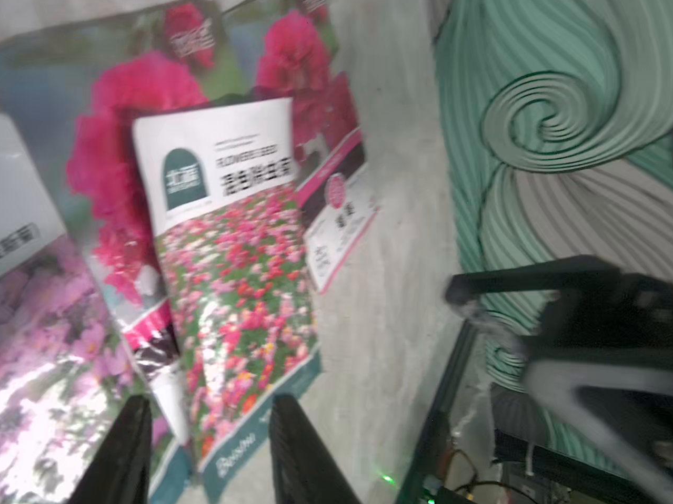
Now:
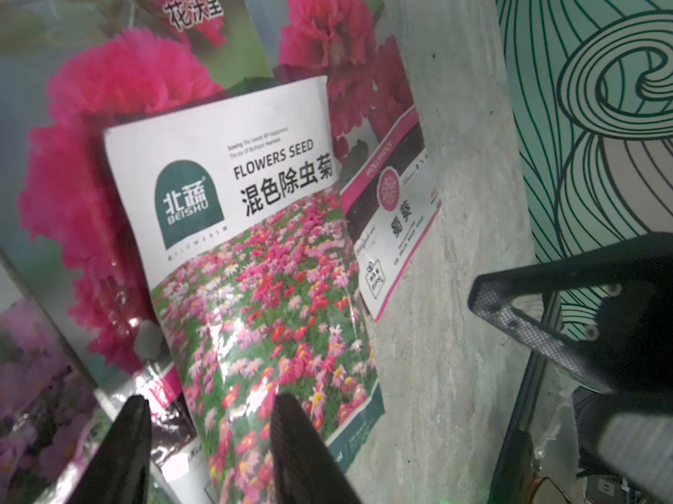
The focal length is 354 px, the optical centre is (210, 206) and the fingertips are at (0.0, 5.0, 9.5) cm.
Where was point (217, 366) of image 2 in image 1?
[197, 305]
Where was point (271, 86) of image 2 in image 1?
[248, 101]
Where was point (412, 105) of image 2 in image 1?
[357, 127]
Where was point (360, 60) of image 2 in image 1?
[318, 87]
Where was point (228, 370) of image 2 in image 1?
[204, 309]
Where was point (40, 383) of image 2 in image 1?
[75, 295]
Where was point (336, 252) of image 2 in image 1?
[290, 234]
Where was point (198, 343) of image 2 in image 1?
[184, 285]
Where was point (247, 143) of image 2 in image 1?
[228, 142]
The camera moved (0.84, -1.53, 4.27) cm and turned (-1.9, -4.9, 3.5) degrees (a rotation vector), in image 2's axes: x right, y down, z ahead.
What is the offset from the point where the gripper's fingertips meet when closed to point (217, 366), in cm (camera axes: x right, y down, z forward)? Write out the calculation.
Match in image 1: (197, 305)
Lens distortion: small
Without the rotation = (197, 305) rotated by (1.9, 4.9, -3.5) degrees = (233, 292)
Shift in y = 292 - 366 = -74 px
Pixels from centre = 292 - 206 = 86 px
Depth = (focal length × move down - pixels from centre × move ahead) / shift = (354 × (-1.53) - 86 × 4.27) / (-74) = (-541.62 - 367.22) / (-74) = -908.84 / (-74) = 12.3 cm
Right of the camera ≈ 0.3 cm
Down from the camera ≈ 5.2 cm
Offset = (right, down, depth) - fingertips = (0.3, 5.2, 12.3) - (0.0, 5.0, 9.5) = (0.3, 0.2, 2.8) cm
Would closing now pinch that exact spot? no
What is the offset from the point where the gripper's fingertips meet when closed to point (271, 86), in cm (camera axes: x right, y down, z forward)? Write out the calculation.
Match in image 1: (248, 101)
Lens distortion: small
Without the rotation = (248, 101) rotated by (1.9, 4.9, -3.5) degrees = (273, 84)
Shift in x = 273 - 271 = 2 px, too small to triangulate
Depth ≈ 14.5 cm
Right of the camera ≈ 2.5 cm
Down from the camera ≈ -4.6 cm
Offset = (right, down, depth) - fingertips = (2.5, -4.6, 14.5) - (0.0, 5.0, 9.5) = (2.5, -9.6, 5.0) cm
Would closing now pinch that exact spot? no
